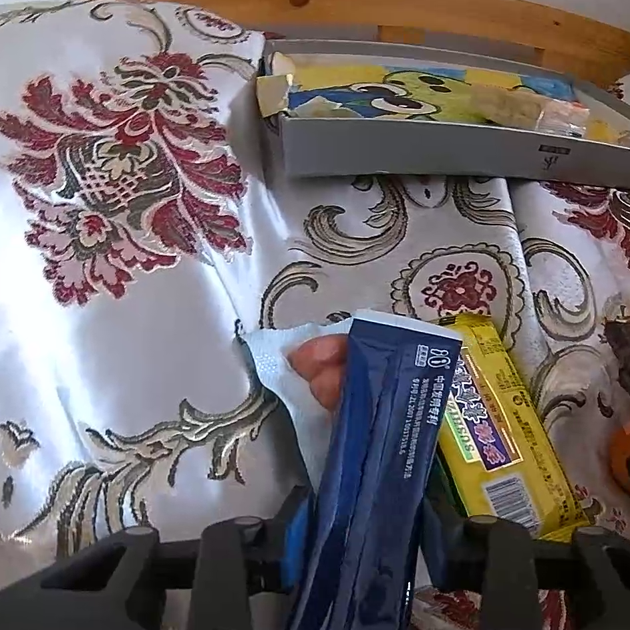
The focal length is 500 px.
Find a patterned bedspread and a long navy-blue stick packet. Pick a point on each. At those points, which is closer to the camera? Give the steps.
Patterned bedspread: at (61, 222), depth ≈ 18.3 cm
Long navy-blue stick packet: at (399, 361), depth ≈ 16.3 cm
Depths: 16.3 < 18.3
Closer to the camera: long navy-blue stick packet
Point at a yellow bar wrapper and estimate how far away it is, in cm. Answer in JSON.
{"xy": [496, 451], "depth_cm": 18.4}
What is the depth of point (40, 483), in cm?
11.2
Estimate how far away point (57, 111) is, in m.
0.202
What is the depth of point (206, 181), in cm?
23.6
